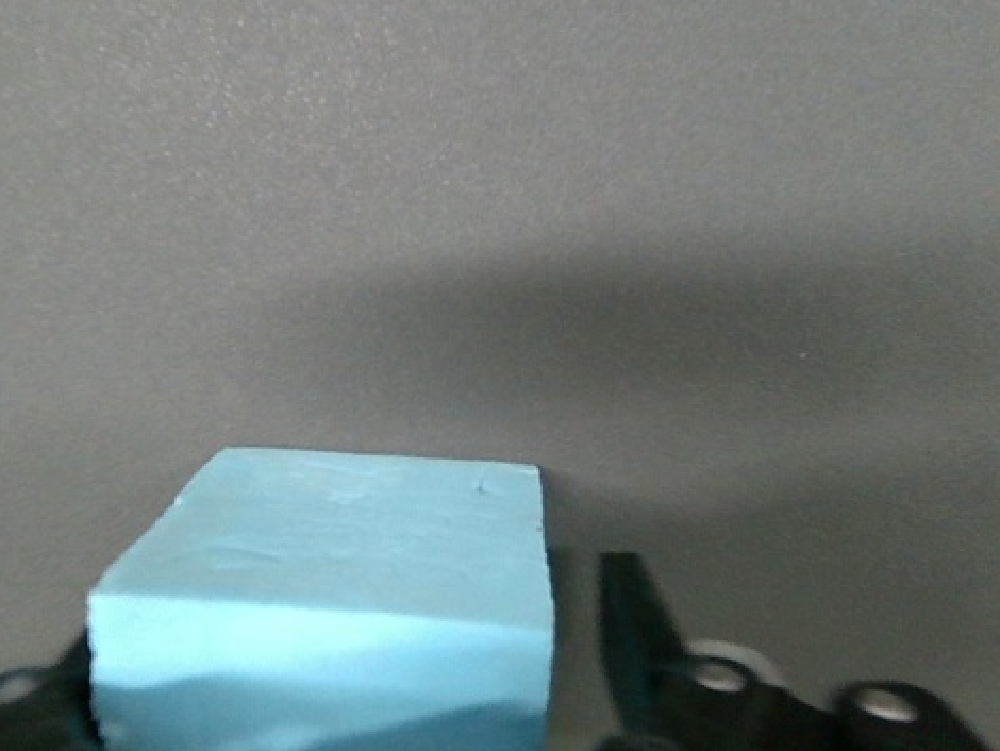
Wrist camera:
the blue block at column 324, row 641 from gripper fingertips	7 cm
